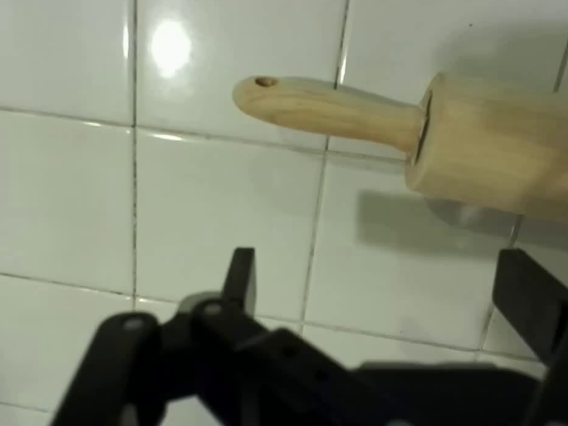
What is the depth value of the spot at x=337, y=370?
The spot at x=337, y=370 sits about 87 mm away.
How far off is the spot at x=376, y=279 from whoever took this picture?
Close to 272 mm.
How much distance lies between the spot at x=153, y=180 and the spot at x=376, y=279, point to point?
About 147 mm.
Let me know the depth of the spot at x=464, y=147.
Looks like 187 mm.
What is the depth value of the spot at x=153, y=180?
Approximately 270 mm.
